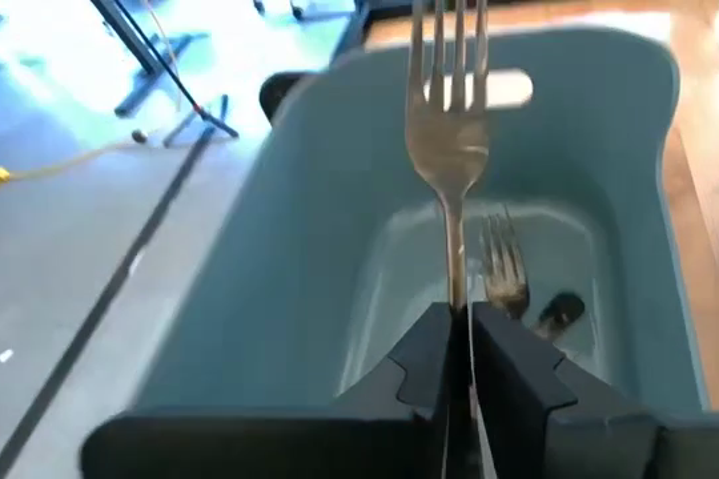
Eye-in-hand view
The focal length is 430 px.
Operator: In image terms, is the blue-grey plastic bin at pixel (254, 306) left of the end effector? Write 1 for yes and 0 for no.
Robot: 1
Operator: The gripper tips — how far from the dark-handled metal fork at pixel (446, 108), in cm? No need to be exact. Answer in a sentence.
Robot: The gap between the jaw tips and the dark-handled metal fork at pixel (446, 108) is about 5 cm.
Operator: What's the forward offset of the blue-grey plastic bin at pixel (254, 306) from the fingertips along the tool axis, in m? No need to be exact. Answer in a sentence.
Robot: The fingertips would come level with the blue-grey plastic bin at pixel (254, 306) after a forward move of 0.07 m.
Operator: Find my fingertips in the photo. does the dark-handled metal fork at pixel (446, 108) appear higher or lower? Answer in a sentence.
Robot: The dark-handled metal fork at pixel (446, 108) is higher in the photo.
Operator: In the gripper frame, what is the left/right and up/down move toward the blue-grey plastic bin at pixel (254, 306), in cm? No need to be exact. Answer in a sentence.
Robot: To center the blue-grey plastic bin at pixel (254, 306) on the tool axis, the gripper moves 8 cm left and 3 cm down.
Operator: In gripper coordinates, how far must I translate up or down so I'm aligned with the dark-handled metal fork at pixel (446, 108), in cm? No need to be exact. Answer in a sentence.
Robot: In the gripper's own frame, the vertical correction needed to align with the dark-handled metal fork at pixel (446, 108) is 5 cm up.
